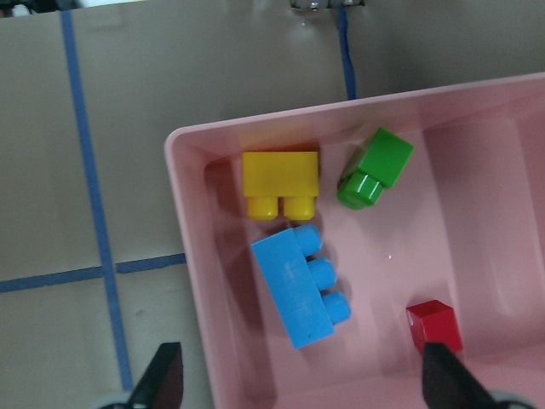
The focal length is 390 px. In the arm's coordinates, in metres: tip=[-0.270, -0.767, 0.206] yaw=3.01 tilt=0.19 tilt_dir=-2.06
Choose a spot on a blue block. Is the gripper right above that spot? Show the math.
Blue block: pixel (295, 280)
Spot straight below the gripper: (278, 289)
Gap right in the picture ≈ 0.015 m
Gap up in the picture ≈ 0.007 m
Picture right, in the arm's axes = (cos(yaw), sin(yaw)) = (cos(3.01), sin(3.01)) = (-0.991, 0.131)
Picture up, in the arm's axes = (-sin(yaw), cos(yaw)) = (-0.131, -0.991)
Move = gap right × picture right + gap up × picture up = 0.015 × (-0.991, 0.131) + 0.007 × (-0.131, -0.991) = (-0.016, -0.005) m
Goal = tip + move = (-0.270, -0.767) + (-0.016, -0.005) = (-0.286, -0.772) m
Length of the move = √((-0.016)² + (-0.005)²) = 0.017 m
Lined up (within 0.02 m)? 0.017 < 0.02, so yes
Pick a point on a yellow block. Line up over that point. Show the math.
Yellow block: pixel (286, 175)
Spot straight below the gripper: (278, 289)
Gap right in the picture ≈ 0.009 m
Gap up in the picture ≈ 0.095 m
Picture right, in the arm's axes = (cos(yaw), sin(yaw)) = (cos(3.01), sin(3.01)) = (-0.991, 0.131)
Picture up, in the arm's axes = (-sin(yaw), cos(yaw)) = (-0.131, -0.991)
Move = gap right × picture right + gap up × picture up = 0.009 × (-0.991, 0.131) + 0.095 × (-0.131, -0.991) = (-0.021, -0.093) m
Goal = tip + move = (-0.270, -0.767) + (-0.021, -0.093) = (-0.291, -0.860) m
Length of the move = √((-0.021)² + (-0.093)²) = 0.095 m
Already lined up (within 0.02 m)? 0.095 ≥ 0.02, so no
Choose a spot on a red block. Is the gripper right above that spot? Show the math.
Red block: pixel (432, 319)
Spot straight below the gripper: (278, 289)
Gap right in the picture ≈ 0.130 m
Gap up in the picture ≈ -0.029 m
Picture right, in the arm's axes = (cos(yaw), sin(yaw)) = (cos(3.01), sin(3.01)) = (-0.991, 0.131)
Picture up, in the arm's axes = (-sin(yaw), cos(yaw)) = (-0.131, -0.991)
Move = gap right × picture right + gap up × picture up = 0.130 × (-0.991, 0.131) + (-0.029) × (-0.131, -0.991) = (-0.125, 0.046) m
Goal = tip + move = (-0.270, -0.767) + (-0.125, 0.046) = (-0.395, -0.721) m
Length of the move = √((-0.125)² + 0.046²) = 0.133 m
Lined up (within 0.02 m)? 0.133 ≥ 0.02, so no
